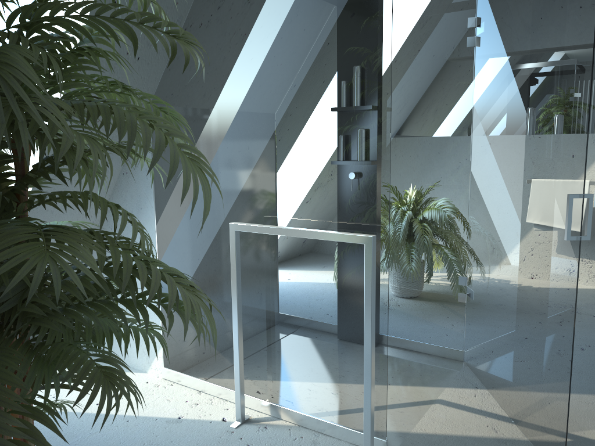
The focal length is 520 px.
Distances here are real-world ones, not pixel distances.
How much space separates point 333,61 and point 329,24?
130 millimetres

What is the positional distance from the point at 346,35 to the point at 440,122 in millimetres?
1042

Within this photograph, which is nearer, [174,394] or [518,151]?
[518,151]

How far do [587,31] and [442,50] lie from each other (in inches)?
42.5

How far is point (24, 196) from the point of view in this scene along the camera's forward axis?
3.43ft

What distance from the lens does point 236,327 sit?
2.12 m

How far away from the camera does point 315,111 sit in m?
1.92

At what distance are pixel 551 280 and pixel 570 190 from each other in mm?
341

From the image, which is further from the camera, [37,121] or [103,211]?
[103,211]

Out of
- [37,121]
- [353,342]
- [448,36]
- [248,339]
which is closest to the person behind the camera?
[37,121]

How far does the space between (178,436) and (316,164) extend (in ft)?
4.04

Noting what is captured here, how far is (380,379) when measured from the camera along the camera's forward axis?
1.92 m

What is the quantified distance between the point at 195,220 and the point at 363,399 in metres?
1.06

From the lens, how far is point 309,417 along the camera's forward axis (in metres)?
2.13

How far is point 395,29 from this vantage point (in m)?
2.74

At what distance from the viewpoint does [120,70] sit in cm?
217

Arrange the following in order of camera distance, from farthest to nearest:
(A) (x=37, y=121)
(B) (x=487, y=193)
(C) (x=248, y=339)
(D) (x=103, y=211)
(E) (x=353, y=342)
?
(B) (x=487, y=193) > (C) (x=248, y=339) > (E) (x=353, y=342) > (D) (x=103, y=211) > (A) (x=37, y=121)

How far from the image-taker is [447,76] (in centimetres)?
263

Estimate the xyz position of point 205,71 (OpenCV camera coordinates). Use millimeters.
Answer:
(-393, -646, 2200)

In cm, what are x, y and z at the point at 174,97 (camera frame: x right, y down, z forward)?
(-55, -57, 232)

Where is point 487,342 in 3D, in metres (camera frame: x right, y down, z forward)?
(0.90, 0.57, 2.44)

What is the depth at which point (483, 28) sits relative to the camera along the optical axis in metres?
2.42

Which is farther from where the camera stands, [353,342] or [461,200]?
[461,200]
